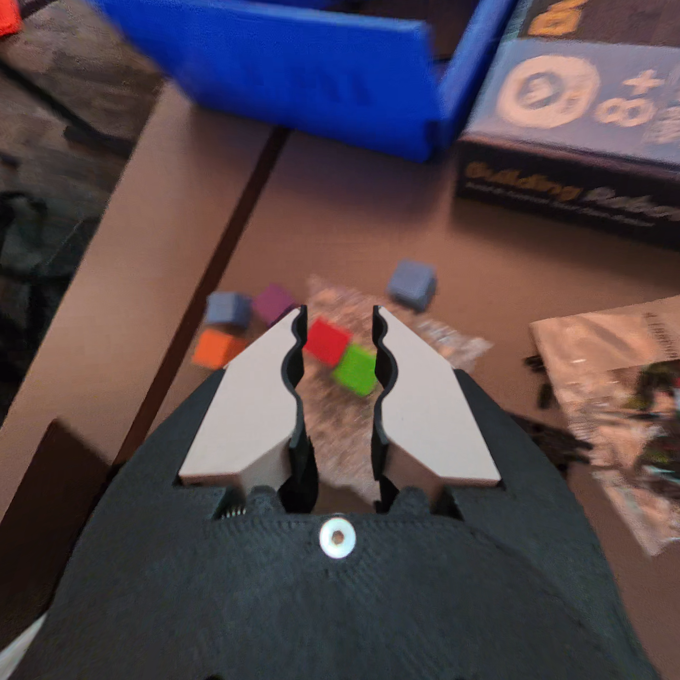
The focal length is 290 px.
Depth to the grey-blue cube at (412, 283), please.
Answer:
19.4 cm
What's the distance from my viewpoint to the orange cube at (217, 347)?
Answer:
22.6 cm
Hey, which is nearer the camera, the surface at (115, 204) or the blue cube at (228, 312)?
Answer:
the blue cube at (228, 312)
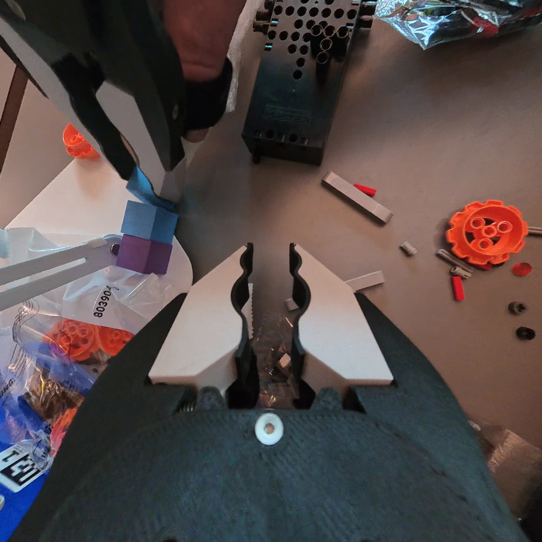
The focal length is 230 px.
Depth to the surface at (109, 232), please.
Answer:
20.0 cm
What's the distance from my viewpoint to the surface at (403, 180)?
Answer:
16.0 cm
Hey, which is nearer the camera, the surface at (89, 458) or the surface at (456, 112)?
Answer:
the surface at (89, 458)
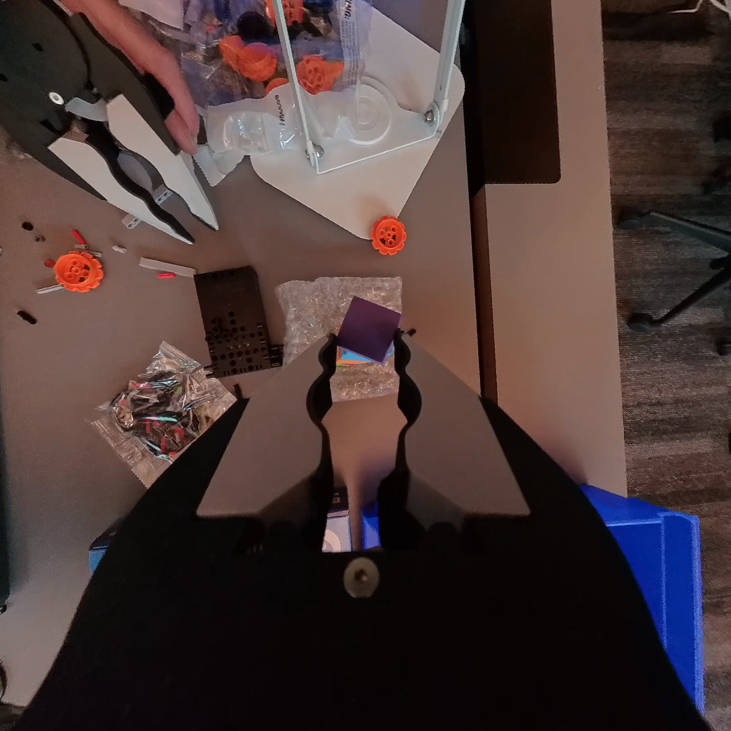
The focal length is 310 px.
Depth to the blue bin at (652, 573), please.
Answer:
30.1 cm
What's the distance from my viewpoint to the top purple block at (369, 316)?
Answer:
14.5 cm
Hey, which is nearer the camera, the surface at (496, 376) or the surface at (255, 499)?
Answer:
the surface at (255, 499)
